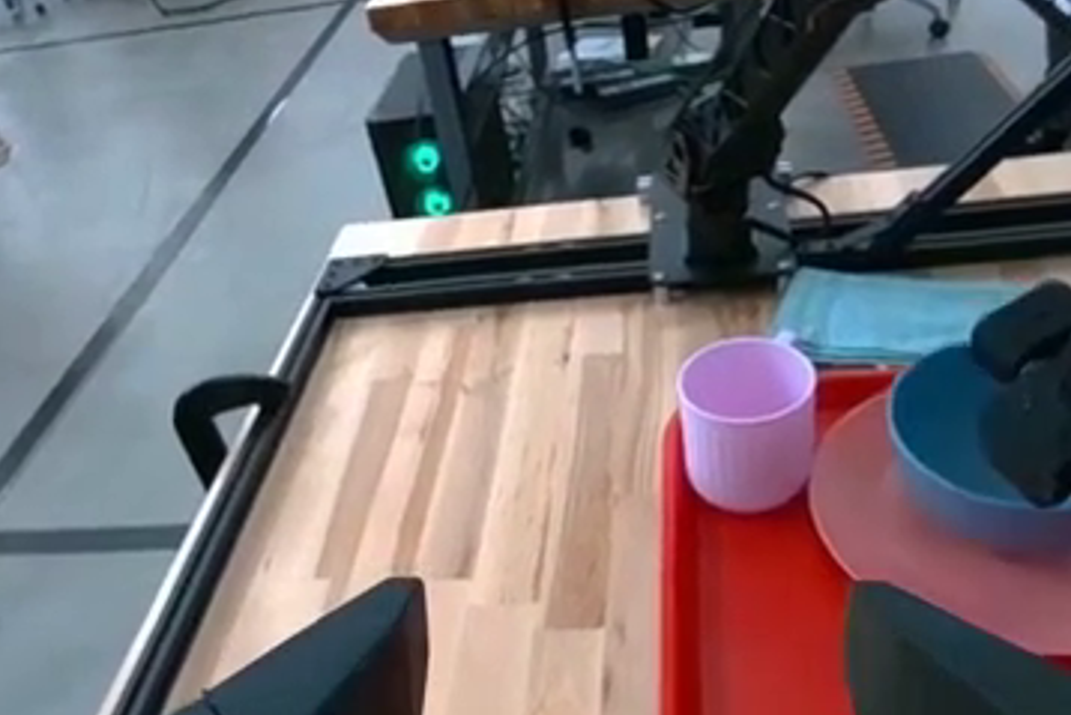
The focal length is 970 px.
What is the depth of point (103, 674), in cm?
175.6
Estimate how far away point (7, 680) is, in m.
1.78
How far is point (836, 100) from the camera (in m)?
2.87
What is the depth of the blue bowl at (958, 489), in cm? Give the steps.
Actual size ≈ 13.4 cm
Edge pixels: (904, 371), (1033, 555)
Apparent size = √((1033 - 904)² + (555 - 371)²) = 225 px
Depth = focal length × actual size / apparent size = 970 × 13.4 / 225 = 57.8 cm
